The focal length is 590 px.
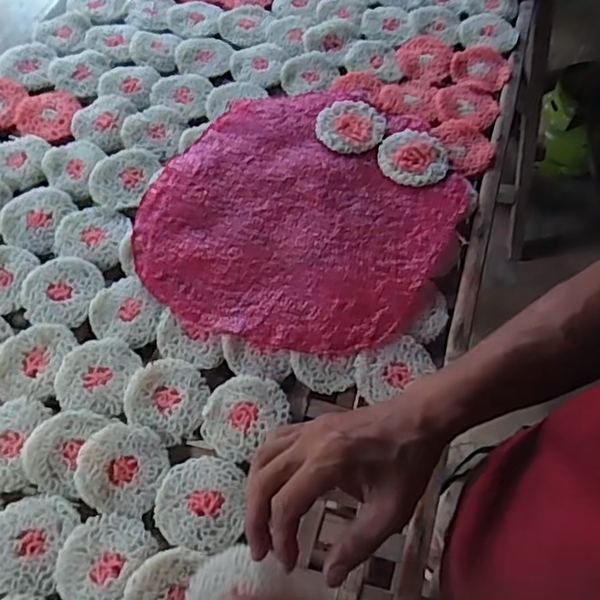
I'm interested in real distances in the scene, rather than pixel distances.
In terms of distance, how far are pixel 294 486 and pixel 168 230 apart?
327 millimetres

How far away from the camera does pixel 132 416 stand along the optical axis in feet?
1.730

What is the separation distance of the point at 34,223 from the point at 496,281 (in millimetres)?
1258

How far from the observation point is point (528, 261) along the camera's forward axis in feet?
5.182

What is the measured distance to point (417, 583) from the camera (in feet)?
1.540

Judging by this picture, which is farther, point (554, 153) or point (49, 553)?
point (554, 153)

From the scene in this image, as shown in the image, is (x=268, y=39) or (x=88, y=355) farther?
(x=268, y=39)

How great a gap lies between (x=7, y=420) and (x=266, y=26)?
1.857 ft

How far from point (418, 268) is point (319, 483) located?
0.282 metres

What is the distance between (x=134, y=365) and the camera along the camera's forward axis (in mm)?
554

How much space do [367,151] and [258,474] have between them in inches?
15.65

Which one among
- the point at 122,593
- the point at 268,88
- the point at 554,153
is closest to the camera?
the point at 122,593

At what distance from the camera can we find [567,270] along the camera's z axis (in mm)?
1582

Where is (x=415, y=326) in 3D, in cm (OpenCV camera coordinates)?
(11.1, 2.5, 56.9)

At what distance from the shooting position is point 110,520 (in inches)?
19.44

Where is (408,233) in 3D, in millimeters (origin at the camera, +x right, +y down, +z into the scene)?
(113, -69, 612)

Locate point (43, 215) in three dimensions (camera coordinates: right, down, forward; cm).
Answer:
(-27.1, -8.9, 62.7)

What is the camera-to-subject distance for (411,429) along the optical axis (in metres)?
0.395

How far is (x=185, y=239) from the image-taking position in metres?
0.607

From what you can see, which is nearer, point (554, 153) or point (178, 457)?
point (178, 457)

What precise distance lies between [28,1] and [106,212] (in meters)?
1.923

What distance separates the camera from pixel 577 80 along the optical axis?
4.715 feet

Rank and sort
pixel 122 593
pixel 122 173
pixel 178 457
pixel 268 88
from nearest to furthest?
pixel 122 593 → pixel 178 457 → pixel 122 173 → pixel 268 88
